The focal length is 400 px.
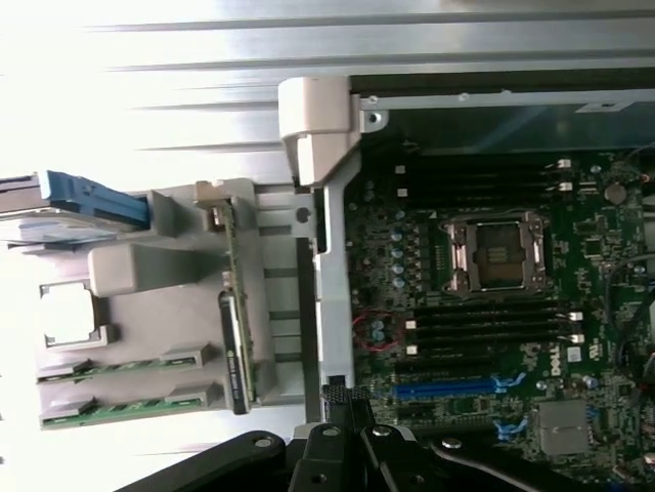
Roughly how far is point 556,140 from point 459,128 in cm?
11.4

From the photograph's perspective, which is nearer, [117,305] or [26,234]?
[26,234]

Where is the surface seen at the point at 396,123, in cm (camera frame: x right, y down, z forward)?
(4.6, -8.3, 26.3)

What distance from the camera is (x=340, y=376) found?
21.1cm

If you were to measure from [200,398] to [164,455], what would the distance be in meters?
0.077

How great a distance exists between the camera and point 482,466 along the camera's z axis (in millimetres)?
90

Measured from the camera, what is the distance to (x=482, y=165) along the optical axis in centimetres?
36.6

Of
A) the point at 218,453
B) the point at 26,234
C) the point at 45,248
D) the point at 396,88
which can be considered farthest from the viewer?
the point at 45,248

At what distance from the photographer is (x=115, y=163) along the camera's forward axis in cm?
37.7

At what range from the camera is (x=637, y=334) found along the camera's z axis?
0.367 meters

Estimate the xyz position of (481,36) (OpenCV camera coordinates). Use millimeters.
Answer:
(151, -209, 389)

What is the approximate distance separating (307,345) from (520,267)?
8.13 inches

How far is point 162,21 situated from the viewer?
38.3 centimetres

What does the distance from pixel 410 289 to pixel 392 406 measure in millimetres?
106

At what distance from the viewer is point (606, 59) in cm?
38.9

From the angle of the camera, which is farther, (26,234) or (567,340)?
(567,340)

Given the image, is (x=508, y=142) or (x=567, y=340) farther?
(x=567, y=340)

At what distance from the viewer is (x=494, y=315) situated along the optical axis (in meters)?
0.362

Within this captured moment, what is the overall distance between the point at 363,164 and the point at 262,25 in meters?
0.171

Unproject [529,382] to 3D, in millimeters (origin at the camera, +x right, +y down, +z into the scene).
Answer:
(185, 120, 365)

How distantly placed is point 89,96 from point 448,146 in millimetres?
335

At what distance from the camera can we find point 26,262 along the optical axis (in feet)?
1.201

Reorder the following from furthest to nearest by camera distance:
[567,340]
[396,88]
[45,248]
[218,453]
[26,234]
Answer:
1. [567,340]
2. [45,248]
3. [26,234]
4. [396,88]
5. [218,453]
